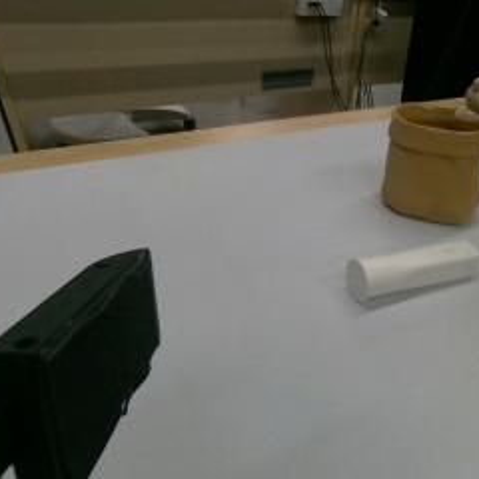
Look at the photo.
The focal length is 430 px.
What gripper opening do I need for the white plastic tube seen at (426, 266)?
2.2 centimeters
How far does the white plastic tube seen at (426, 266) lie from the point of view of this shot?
27.1 centimeters
